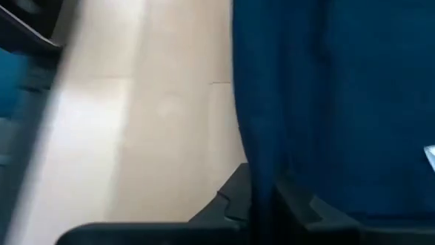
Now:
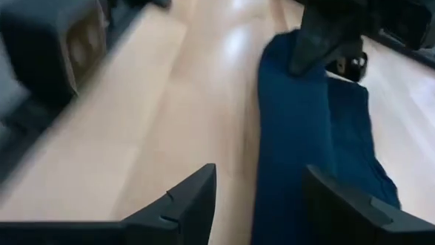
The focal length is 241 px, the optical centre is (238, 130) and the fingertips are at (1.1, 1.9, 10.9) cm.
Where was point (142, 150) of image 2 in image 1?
[134, 77]
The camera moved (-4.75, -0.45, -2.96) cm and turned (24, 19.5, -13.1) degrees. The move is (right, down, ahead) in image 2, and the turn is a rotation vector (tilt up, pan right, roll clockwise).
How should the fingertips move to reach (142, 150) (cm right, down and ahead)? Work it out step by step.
In image 1: (134, 77)
Lens distortion: small
With the camera's turn undone = (134, 77) rotated by (-24, -19.5, 13.1) degrees = (27, 141)
Disparity in x = 27 - 142 = -115 px
Pixels from centre = 27 - 238 = -211 px
Depth = (focal length * move right - pixels from centre * move ahead) / disparity = (241 * (-4.75) - (-211) * (-2.96)) / (-115) = (-1144.75 - 624.56) / (-115) = -1769.31 / (-115) = 15.4 cm
Right of the camera = (x - centre x) * depth / focal length = (142 - 238) * 15.4 / 241 = -6.1 cm
Down from the camera = (y - centre y) * depth / focal length = (150 - 130) * 15.4 / 241 = 1.3 cm
Offset = (right, down, depth) - fingertips = (-6.1, 1.3, 15.4) - (1.1, 1.9, 10.9) = (-7.2, -0.6, 4.5) cm
Would closing now pinch that exact spot? no
